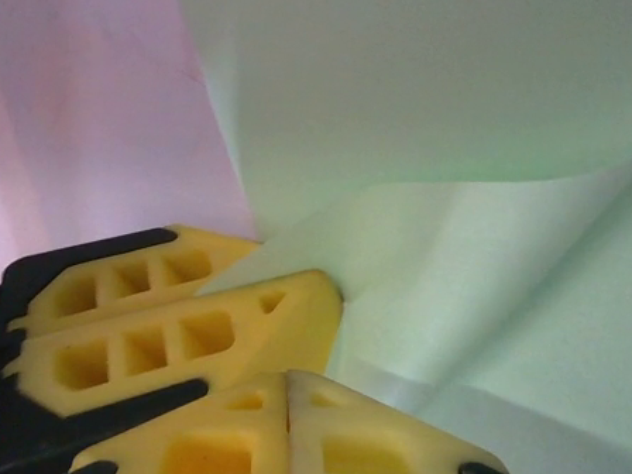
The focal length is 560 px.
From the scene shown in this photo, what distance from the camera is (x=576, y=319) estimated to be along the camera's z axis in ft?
0.293

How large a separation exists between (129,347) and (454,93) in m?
0.076

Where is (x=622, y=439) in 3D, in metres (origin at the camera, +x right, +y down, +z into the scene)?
(0.048, 0.032, 0.091)

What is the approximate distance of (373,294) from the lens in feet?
0.388

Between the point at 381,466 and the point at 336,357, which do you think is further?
the point at 336,357

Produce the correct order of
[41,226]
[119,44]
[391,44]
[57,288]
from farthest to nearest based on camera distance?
[41,226]
[119,44]
[57,288]
[391,44]

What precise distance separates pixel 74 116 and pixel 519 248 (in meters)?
0.172

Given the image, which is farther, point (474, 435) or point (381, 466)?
point (474, 435)

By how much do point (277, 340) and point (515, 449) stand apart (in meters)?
0.049

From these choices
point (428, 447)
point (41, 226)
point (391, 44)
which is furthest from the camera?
point (41, 226)

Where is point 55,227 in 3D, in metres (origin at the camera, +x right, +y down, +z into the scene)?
(-0.127, -0.004, 0.262)

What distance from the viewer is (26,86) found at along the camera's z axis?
0.744 ft

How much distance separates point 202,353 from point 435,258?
5.0 cm

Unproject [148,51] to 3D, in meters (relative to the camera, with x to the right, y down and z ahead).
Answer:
(-0.046, -0.051, 0.148)

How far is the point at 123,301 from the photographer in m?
0.116

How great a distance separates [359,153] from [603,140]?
0.044 metres

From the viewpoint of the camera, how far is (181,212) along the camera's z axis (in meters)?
0.167

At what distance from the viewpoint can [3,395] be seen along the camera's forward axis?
10.1 centimetres

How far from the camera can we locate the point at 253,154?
13.2 cm

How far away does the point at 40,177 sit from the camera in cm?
25.3

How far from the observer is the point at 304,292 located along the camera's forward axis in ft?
0.376

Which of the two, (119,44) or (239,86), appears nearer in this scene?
(239,86)

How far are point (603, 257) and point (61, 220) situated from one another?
0.234 meters
